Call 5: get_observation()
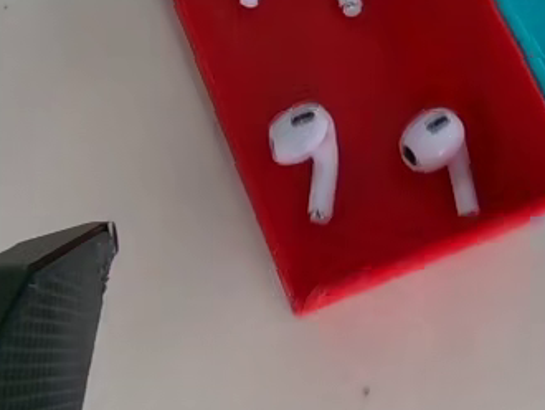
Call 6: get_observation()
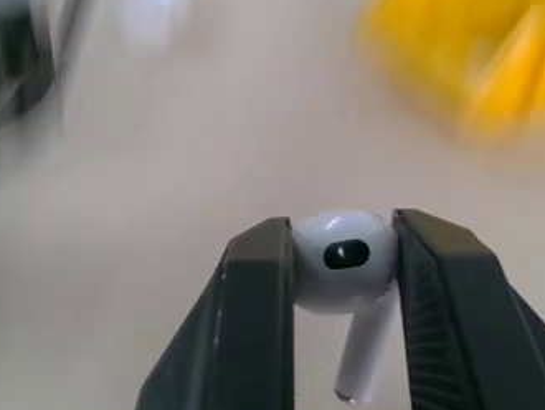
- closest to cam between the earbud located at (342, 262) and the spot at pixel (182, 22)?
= earbud located at (342, 262)
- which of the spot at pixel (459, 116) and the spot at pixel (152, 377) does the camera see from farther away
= spot at pixel (459, 116)
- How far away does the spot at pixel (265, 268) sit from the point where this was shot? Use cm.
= 7.6
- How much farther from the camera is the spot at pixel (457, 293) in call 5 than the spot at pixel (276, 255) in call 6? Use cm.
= 13.8
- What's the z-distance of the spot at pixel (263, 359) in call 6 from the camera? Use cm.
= 6.4
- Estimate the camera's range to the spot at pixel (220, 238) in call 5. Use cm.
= 21.9
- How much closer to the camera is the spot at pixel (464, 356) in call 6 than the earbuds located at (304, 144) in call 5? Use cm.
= 15.0
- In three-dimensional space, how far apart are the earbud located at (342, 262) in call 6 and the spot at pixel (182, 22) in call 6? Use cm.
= 40.7
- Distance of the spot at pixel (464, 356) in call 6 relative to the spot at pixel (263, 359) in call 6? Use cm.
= 2.0
